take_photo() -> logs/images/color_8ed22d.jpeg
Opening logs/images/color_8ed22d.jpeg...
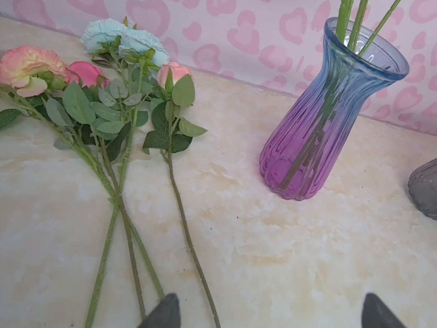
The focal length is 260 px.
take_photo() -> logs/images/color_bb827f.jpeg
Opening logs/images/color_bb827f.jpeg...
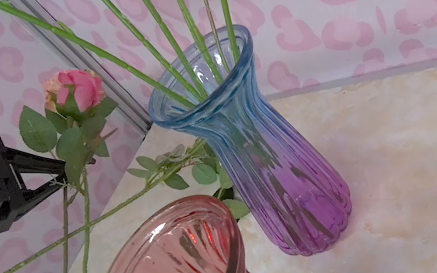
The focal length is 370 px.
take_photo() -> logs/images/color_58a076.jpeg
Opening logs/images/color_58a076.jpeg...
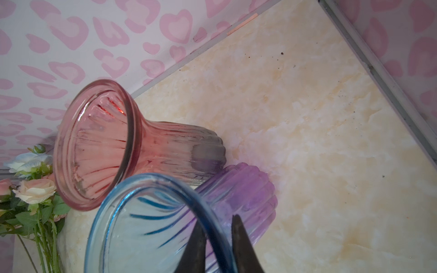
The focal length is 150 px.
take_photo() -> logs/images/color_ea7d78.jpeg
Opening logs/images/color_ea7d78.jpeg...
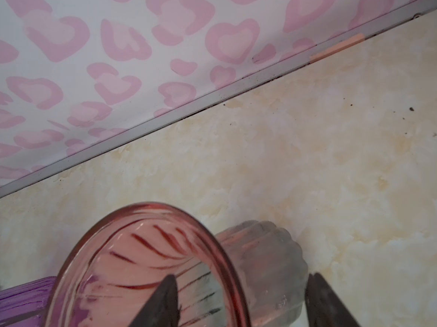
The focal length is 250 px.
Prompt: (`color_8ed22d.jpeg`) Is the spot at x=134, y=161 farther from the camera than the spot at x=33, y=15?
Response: No.

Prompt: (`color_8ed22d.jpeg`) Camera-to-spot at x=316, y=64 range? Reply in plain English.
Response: That's 546 millimeters.

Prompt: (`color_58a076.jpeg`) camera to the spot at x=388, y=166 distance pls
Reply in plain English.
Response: I'd say 213 millimeters.

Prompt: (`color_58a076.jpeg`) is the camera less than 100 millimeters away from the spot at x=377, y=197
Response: No.

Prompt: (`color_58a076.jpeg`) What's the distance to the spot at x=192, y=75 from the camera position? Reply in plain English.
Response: Somewhere near 369 millimeters.

